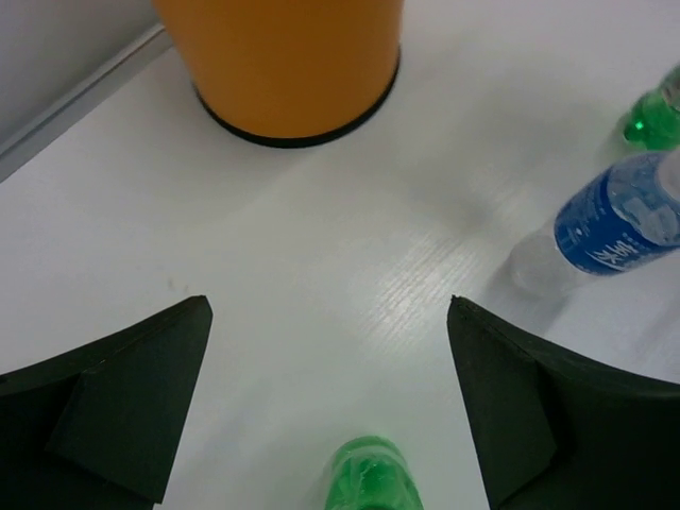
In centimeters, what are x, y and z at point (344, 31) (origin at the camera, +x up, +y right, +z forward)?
(16.3, 0.1, 30.2)

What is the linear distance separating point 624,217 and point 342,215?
240mm

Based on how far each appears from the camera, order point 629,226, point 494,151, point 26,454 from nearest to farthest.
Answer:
1. point 26,454
2. point 629,226
3. point 494,151

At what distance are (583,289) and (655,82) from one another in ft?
0.81

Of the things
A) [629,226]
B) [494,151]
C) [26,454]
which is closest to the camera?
[26,454]

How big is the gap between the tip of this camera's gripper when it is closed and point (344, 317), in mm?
239

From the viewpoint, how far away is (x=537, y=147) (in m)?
0.42

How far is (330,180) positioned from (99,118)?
0.27 m

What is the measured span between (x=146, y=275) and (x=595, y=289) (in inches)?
16.77

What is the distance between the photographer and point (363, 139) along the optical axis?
43.4 centimetres

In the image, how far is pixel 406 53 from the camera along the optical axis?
0.46 meters

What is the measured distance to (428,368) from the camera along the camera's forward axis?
37.0 cm

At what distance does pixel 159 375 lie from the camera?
11.1 centimetres

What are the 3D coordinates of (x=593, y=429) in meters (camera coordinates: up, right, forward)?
(-0.027, 0.038, 0.063)

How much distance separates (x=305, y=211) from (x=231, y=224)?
75 millimetres

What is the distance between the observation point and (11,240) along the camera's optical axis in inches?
16.42

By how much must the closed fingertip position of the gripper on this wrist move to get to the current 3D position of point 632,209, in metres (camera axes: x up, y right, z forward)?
(0.044, 0.167, 0.080)

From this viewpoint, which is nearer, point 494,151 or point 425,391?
point 425,391

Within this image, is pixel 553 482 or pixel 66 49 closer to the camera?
pixel 553 482

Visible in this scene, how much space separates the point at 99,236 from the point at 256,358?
204 mm

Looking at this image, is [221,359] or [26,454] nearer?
[26,454]

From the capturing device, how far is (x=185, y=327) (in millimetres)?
129

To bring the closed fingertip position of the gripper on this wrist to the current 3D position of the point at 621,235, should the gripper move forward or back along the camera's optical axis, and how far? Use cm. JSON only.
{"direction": "forward", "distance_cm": 9.4}

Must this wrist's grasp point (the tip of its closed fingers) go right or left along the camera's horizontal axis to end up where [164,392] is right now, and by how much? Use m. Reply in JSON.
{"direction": "left", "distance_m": 0.043}

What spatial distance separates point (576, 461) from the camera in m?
0.07

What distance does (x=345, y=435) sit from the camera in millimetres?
357

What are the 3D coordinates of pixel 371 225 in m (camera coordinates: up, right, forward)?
(0.029, 0.027, 0.408)
